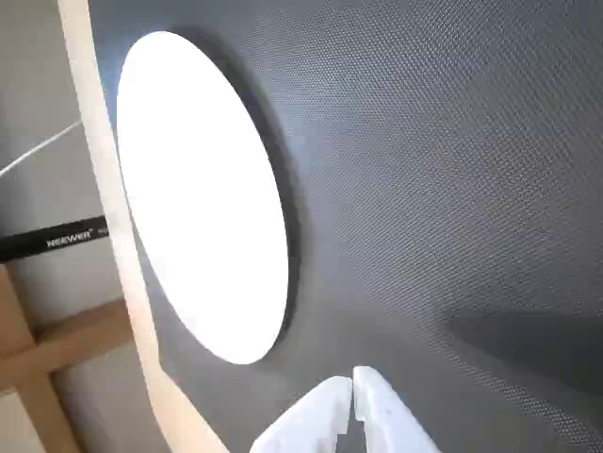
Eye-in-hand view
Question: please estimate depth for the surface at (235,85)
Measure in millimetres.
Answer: Approx. 173 mm

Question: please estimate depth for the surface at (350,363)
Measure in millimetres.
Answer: Approx. 179 mm

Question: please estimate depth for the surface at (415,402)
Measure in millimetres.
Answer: Approx. 161 mm

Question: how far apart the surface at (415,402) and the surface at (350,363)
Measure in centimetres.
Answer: Approx. 2.9 cm

